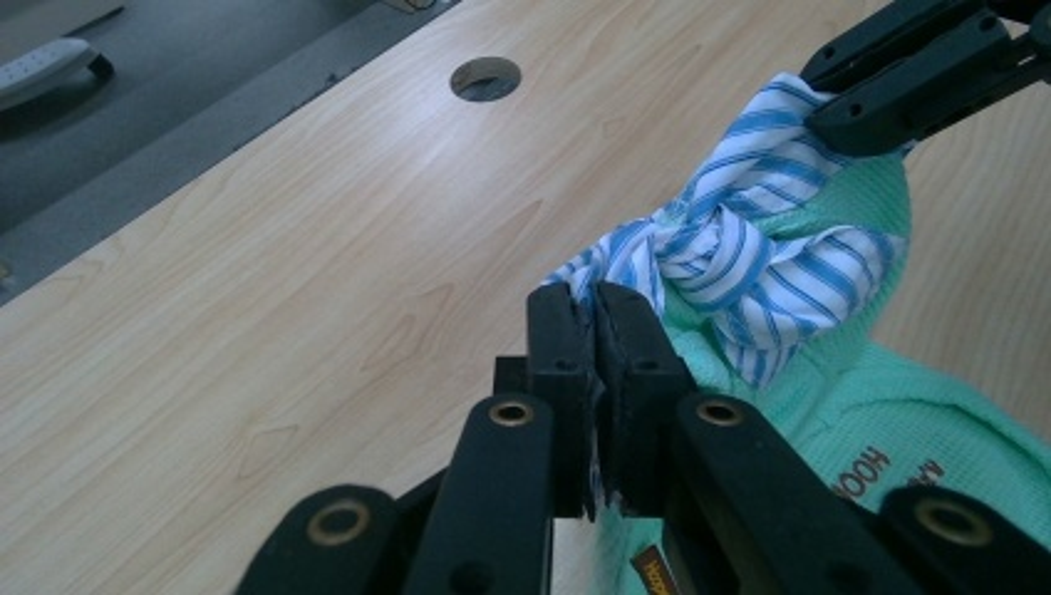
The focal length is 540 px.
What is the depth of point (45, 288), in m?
0.30
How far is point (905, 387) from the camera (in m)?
0.22
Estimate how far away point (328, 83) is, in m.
1.24
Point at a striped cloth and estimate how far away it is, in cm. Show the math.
Position in the image: (774, 288)
Edges: (685, 185), (814, 333)
Size in the image = √((814 − 685)² + (333 − 185)²) = 196 px
Real size ≈ 4.5 cm
Depth = focal length × real size / size in the image = 540 × 4.5 / 196 = 12.4 cm
